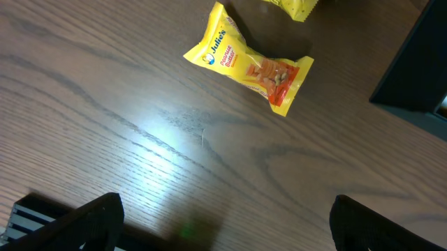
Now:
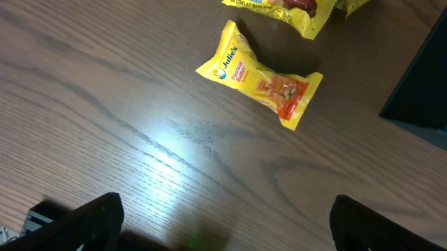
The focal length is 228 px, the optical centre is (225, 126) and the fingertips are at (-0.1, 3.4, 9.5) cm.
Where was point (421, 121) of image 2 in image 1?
[410, 106]
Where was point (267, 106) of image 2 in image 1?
[257, 92]
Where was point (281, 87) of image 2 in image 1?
[271, 72]
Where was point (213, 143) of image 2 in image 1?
[203, 131]
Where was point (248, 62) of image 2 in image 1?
[237, 46]
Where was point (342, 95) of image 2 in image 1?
[333, 80]
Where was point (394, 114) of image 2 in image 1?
[384, 100]
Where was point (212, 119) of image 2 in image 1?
[202, 106]
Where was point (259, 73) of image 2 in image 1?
[248, 57]
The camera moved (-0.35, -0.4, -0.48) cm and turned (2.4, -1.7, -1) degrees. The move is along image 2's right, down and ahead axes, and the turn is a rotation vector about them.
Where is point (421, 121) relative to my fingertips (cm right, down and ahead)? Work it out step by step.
Same point in image 1: (410, 106)
Lens distortion: small
Without the rotation = (410, 106) rotated by (-2.4, 1.7, 1) degrees = (421, 119)
Shift in y = 119 - 121 = -2 px, too small to triangulate
Estimated depth ~ 20.6 cm
Right of the camera ~ 18.0 cm
Down from the camera ~ -0.4 cm
From the fingertips = (right, down, depth) - fingertips = (18.0, -0.4, 20.6) - (-0.1, 3.4, 9.5) = (18.1, -3.8, 11.1) cm
Is that point where the fingertips would close? no
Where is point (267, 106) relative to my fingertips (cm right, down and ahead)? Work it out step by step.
Same point in image 1: (257, 92)
Lens distortion: small
Without the rotation = (257, 92) rotated by (-2.4, 1.7, 1) degrees = (264, 102)
Shift in y = 102 - 106 = -4 px, too small to triangulate
Estimated depth ~ 26.2 cm
Right of the camera = (x - centre x) * depth / focal length = (267 - 225) * 26.2 / 228 = 4.8 cm
Down from the camera = (y - centre y) * depth / focal length = (106 - 126) * 26.2 / 228 = -2.3 cm
From the fingertips = (right, down, depth) - fingertips = (4.8, -2.3, 26.2) - (-0.1, 3.4, 9.5) = (4.9, -5.7, 16.7) cm
Is that point where the fingertips would close? no
